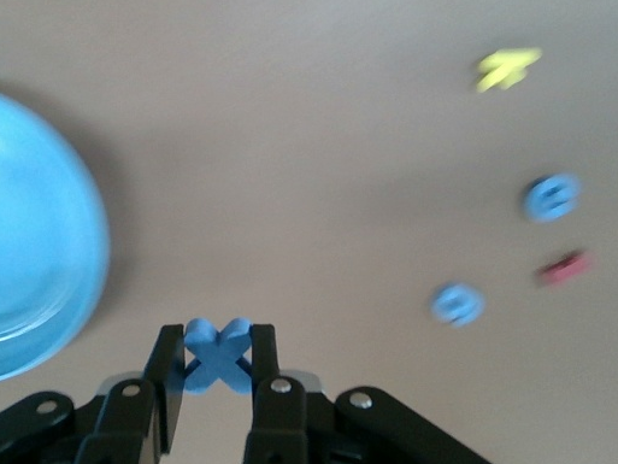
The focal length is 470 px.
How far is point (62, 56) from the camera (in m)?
0.292
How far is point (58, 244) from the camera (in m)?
0.310
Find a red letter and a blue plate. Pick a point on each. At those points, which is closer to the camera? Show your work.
Red letter: pixel (563, 268), depth ≈ 35.2 cm
Blue plate: pixel (4, 191), depth ≈ 30.2 cm
Comparison: 30.2 < 35.2
Answer: blue plate
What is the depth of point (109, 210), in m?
0.317
